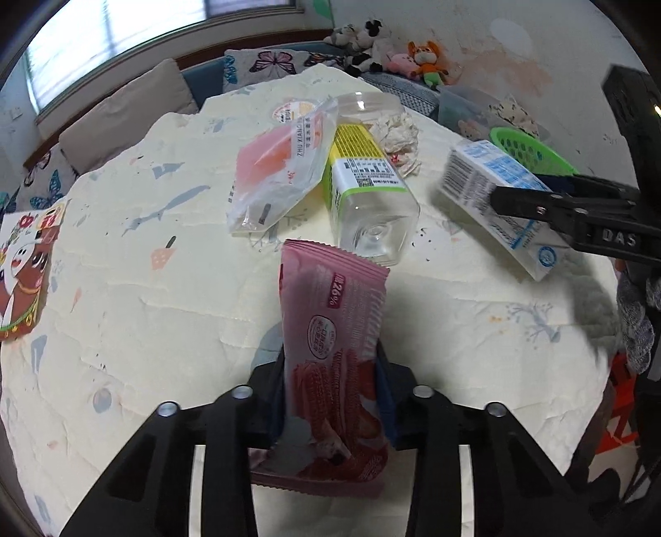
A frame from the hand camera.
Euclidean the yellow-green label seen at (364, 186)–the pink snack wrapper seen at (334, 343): 84 mm.
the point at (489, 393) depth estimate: 122 mm.
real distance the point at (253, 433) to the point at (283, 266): 75 mm.
